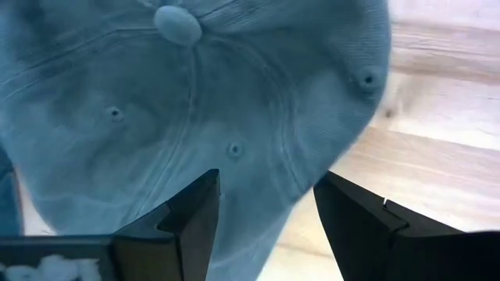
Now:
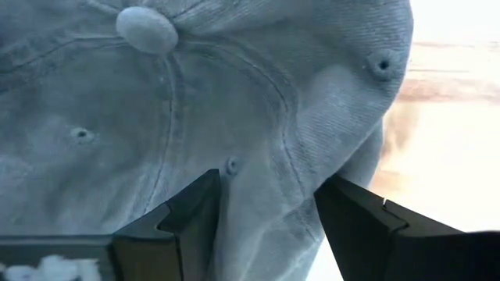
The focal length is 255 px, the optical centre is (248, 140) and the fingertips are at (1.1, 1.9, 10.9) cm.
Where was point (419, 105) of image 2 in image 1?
[423, 78]
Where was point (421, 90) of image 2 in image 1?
[426, 66]
